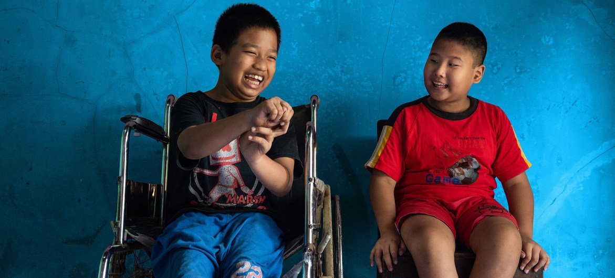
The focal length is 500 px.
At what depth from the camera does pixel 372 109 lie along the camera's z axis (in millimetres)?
2027

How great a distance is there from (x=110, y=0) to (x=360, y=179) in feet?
4.14

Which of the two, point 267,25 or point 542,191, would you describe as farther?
point 542,191

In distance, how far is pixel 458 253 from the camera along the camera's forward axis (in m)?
1.34

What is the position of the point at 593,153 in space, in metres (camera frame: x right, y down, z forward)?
(1.12, 0.06, 1.96)

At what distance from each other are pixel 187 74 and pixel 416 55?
36.8 inches

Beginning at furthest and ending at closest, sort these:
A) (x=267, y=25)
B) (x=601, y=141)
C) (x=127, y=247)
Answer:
1. (x=601, y=141)
2. (x=267, y=25)
3. (x=127, y=247)

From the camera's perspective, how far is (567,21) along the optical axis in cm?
198

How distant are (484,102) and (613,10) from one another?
0.74 m

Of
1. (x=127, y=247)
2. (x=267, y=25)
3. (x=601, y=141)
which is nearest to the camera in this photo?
(x=127, y=247)

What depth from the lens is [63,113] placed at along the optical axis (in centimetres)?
205

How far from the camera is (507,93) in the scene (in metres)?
1.99

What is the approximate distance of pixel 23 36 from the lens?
2059mm

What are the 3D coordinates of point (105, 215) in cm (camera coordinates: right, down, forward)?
(-82, 31, 204)

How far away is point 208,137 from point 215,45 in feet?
1.50

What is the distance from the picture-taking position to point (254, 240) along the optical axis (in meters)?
1.28

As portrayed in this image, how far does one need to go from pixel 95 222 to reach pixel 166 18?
0.88 meters

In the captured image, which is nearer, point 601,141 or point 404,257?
point 404,257

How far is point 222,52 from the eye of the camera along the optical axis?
5.21 feet

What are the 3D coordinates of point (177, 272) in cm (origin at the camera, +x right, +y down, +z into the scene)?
(-30, 30, 114)

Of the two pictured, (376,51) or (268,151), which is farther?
(376,51)

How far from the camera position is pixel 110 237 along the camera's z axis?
2.04m

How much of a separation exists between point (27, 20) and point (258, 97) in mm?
1132
